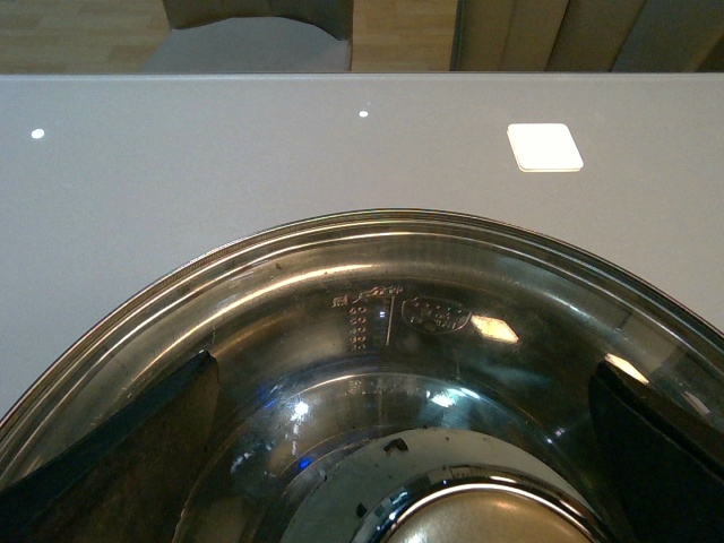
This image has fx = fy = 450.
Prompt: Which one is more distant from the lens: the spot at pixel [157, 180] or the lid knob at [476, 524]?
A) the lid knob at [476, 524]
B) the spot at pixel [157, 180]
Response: B) the spot at pixel [157, 180]

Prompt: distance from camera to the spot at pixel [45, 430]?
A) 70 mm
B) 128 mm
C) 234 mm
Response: B) 128 mm

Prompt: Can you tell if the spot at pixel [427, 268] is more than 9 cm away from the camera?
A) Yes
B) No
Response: A) Yes

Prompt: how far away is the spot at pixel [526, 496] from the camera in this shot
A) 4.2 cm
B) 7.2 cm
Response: B) 7.2 cm

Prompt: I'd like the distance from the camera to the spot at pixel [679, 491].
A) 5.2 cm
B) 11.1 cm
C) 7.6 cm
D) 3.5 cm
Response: C) 7.6 cm

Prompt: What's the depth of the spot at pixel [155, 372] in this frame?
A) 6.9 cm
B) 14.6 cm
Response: B) 14.6 cm

